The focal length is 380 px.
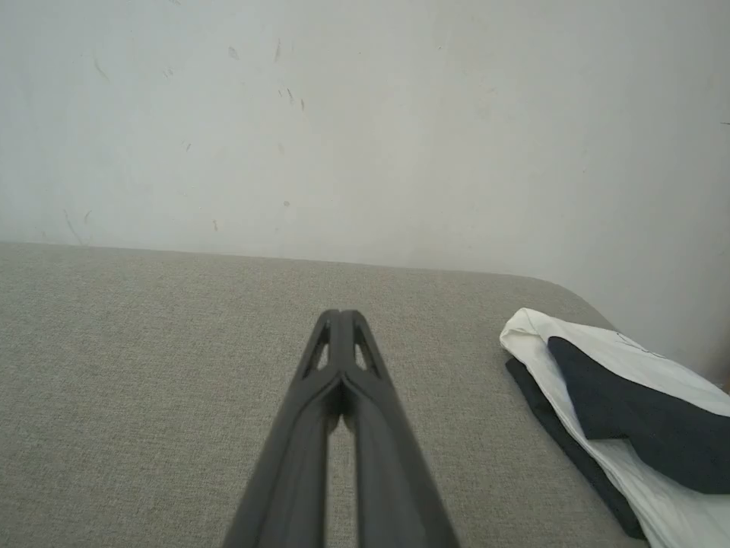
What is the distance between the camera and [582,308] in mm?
505

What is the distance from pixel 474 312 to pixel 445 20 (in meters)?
0.385

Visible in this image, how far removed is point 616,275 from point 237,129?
27.38 inches

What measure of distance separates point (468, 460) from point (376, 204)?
43.9cm

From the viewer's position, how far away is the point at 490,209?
2.050 feet

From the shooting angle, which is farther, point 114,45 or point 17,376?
point 114,45

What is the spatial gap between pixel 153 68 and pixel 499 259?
622 mm

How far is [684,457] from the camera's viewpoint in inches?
9.40

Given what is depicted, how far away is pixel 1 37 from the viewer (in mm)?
478

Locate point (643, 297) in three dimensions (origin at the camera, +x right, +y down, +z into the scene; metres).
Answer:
(0.517, 0.043, 0.714)

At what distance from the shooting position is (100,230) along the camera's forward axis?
2.058ft

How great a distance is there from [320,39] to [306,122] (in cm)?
11.0

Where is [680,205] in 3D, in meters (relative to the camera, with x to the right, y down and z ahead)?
(0.518, -0.113, 0.629)

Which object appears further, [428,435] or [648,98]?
[648,98]

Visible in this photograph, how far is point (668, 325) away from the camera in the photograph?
0.749 meters

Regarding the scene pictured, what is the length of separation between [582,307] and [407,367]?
1.055 feet

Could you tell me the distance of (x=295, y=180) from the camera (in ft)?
1.943

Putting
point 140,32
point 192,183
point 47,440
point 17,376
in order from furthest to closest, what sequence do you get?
point 192,183 > point 140,32 > point 17,376 > point 47,440

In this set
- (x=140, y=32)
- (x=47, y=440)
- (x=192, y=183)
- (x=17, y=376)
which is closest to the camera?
(x=47, y=440)

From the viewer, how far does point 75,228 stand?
625 mm

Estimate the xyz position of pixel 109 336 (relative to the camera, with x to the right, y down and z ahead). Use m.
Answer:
(-0.216, 0.053, 0.301)

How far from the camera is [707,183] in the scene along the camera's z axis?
0.611 meters

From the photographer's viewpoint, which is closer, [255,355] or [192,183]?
[255,355]
